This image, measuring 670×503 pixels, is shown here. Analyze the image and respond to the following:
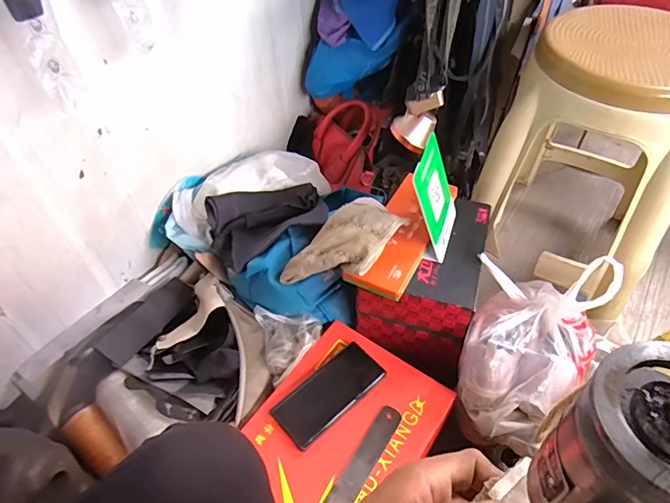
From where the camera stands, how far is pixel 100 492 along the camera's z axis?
1.095ft

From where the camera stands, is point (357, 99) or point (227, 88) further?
point (357, 99)

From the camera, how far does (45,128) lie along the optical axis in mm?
607

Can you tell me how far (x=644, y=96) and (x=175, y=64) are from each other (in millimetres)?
659

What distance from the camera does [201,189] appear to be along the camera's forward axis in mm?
796

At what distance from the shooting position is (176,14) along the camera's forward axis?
67.8 centimetres

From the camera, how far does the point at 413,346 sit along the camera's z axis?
73.6 centimetres

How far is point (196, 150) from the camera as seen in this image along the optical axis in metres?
0.829

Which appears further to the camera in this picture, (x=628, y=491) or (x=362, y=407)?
(x=362, y=407)

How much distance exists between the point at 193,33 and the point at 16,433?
589 millimetres

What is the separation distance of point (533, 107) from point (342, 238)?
1.121 ft

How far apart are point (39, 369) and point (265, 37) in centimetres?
64.1

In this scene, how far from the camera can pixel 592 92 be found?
63.4 centimetres

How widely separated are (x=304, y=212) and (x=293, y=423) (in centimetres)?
31.5

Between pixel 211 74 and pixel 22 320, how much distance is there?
471mm

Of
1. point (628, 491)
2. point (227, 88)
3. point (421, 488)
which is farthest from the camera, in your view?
point (227, 88)

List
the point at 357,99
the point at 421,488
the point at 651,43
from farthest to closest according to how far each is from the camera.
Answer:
1. the point at 357,99
2. the point at 651,43
3. the point at 421,488

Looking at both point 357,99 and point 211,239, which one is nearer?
point 211,239

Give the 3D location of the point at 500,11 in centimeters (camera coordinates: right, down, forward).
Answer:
(24.8, -35.8, 69.8)

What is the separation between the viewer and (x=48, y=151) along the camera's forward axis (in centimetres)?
62.0

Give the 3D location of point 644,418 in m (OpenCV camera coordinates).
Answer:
(0.111, 0.060, 0.168)

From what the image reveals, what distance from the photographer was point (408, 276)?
0.650m

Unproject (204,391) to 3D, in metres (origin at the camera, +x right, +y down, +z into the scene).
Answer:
(-0.184, 0.197, 0.675)
